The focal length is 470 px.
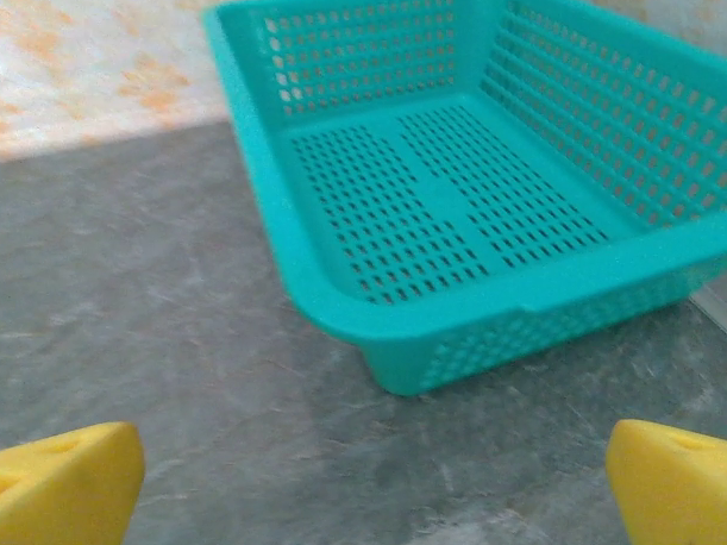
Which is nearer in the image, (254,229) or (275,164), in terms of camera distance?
(275,164)

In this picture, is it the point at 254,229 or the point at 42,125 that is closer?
the point at 254,229

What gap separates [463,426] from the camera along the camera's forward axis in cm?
21.7

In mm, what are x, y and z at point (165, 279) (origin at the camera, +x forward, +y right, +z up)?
(297, -125, -4)

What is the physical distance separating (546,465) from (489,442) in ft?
0.085

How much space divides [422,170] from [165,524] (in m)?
0.283

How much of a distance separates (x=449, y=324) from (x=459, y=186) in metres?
0.237

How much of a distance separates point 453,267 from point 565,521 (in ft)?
0.488

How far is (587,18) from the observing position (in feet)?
0.994

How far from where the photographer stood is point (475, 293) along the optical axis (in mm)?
138

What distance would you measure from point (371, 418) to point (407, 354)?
60 mm

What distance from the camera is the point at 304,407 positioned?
228 mm

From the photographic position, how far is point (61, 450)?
7.9 centimetres

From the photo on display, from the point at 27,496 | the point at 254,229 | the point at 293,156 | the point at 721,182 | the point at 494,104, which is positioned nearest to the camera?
the point at 27,496

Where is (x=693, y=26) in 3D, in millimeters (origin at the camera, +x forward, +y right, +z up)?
(292, 213, 158)

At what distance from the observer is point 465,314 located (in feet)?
0.434

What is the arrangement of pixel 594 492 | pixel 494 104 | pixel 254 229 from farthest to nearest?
pixel 494 104 > pixel 254 229 > pixel 594 492

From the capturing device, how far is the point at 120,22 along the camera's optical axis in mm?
383

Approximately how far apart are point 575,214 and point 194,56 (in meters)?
0.350

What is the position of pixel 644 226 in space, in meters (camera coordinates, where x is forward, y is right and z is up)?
(0.293, 0.180, 0.029)

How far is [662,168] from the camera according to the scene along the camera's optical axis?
27.3 cm

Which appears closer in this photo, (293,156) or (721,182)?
(721,182)

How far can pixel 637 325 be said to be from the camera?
9.93 inches
